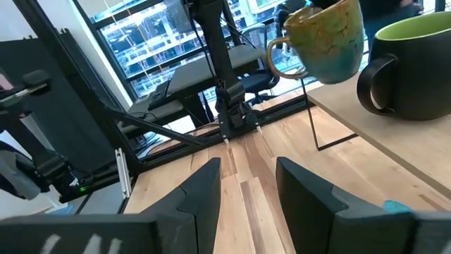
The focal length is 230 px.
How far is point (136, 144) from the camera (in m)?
0.762
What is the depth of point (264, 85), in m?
2.748
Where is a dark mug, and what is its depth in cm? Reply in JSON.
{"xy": [404, 77], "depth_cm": 24.8}
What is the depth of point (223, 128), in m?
0.756
